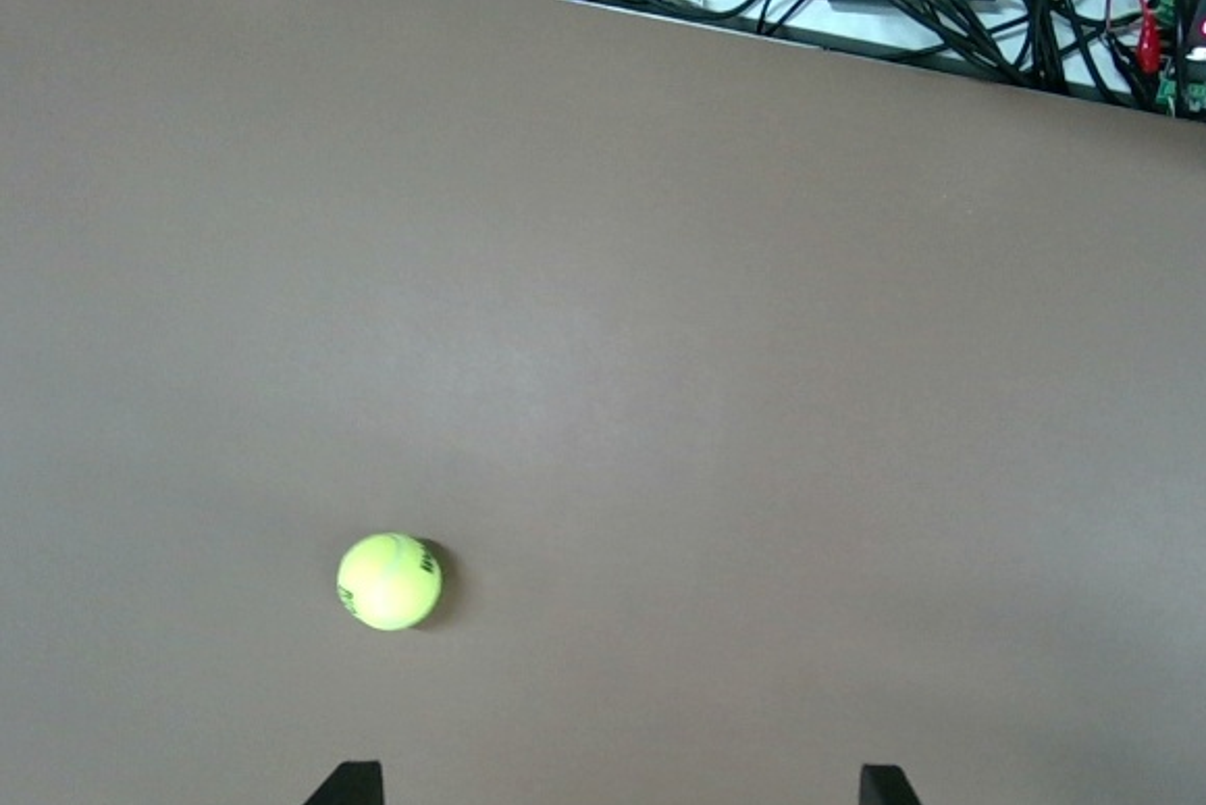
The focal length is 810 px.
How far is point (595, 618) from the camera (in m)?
0.592
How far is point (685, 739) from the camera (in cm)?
58.6
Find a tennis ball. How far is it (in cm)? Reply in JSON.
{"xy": [389, 579], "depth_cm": 55.2}
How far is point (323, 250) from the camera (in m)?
0.610
